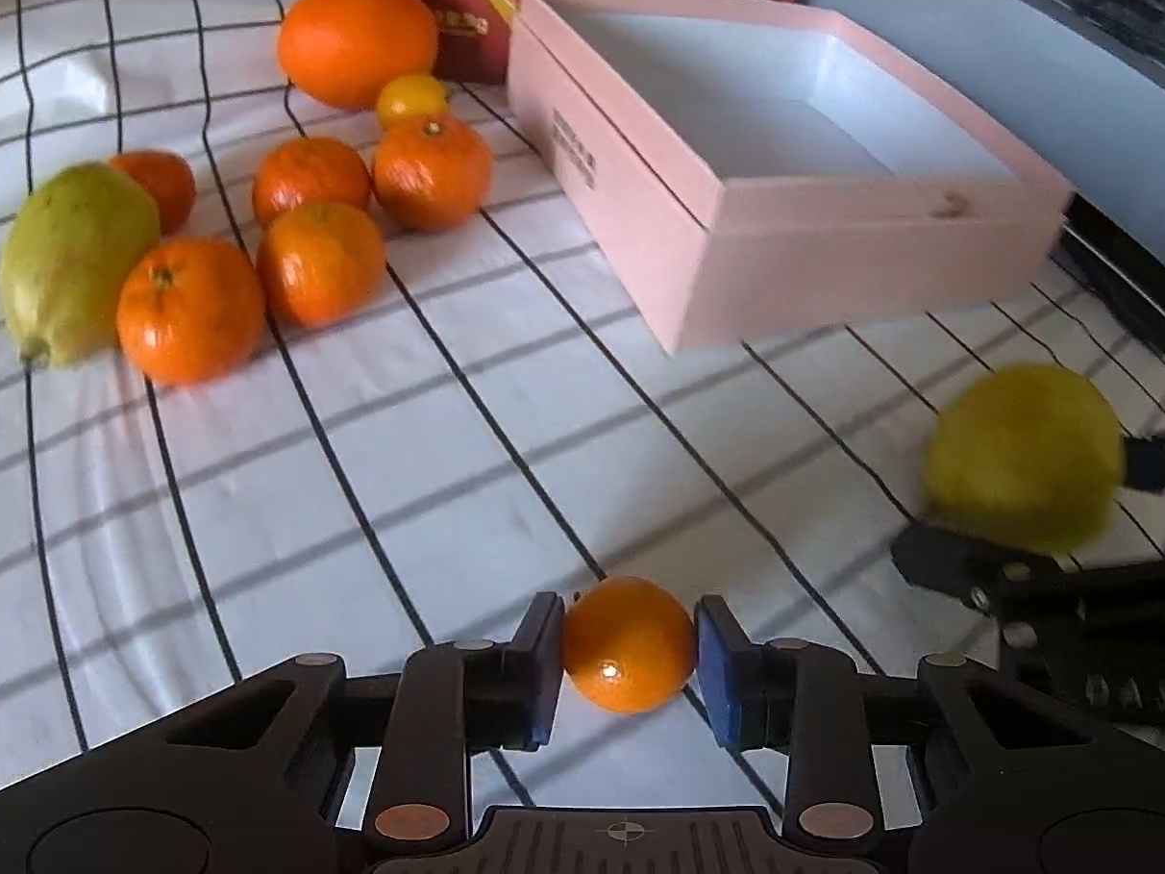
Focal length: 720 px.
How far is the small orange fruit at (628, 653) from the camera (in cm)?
14.0
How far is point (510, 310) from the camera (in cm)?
24.1
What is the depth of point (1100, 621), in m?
0.127
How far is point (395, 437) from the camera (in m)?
0.200
